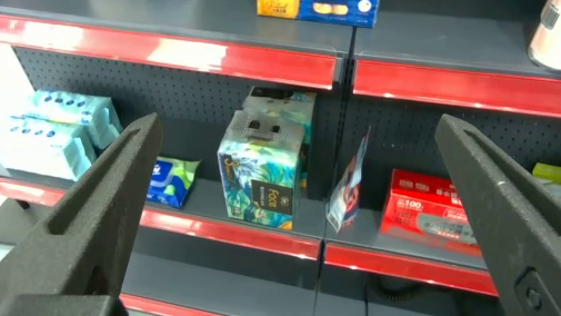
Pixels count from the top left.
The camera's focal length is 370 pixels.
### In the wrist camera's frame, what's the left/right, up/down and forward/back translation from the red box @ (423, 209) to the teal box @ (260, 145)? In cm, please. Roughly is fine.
left 29 cm, up 11 cm, back 3 cm

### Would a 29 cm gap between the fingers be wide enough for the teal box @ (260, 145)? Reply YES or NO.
YES

